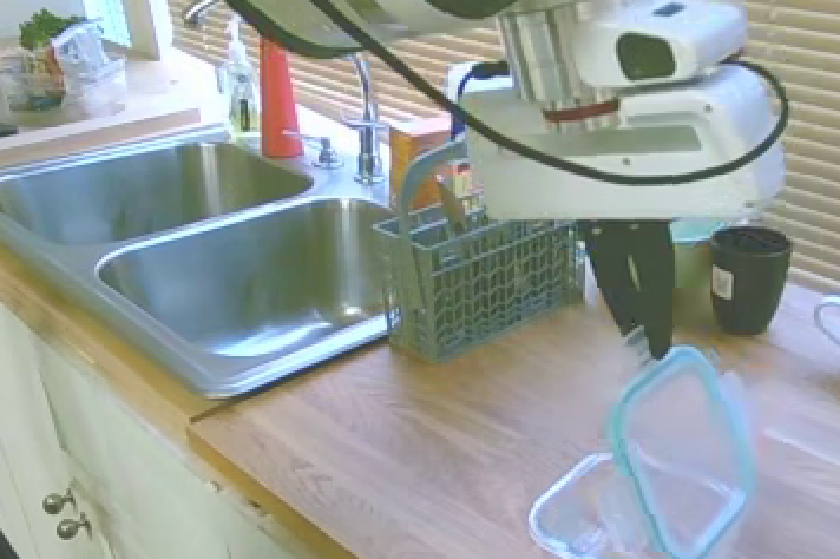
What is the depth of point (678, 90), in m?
0.460
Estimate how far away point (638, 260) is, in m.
0.552
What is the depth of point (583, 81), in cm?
47.5
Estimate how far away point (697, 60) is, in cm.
44.2
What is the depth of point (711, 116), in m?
0.463
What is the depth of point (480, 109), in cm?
55.5
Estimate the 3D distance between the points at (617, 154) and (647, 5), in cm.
8.0
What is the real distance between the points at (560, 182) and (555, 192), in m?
0.008
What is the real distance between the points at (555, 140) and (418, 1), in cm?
15.4
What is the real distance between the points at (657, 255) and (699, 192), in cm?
6.3
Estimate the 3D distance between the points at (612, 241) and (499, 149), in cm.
9.0
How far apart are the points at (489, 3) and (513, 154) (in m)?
0.156
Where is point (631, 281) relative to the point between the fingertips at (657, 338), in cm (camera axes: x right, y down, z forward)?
-1.9, -3.4, -2.7
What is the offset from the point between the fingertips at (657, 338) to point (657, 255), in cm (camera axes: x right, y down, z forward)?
-0.5, -4.8, -4.4
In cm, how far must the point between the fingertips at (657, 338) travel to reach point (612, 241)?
7.4
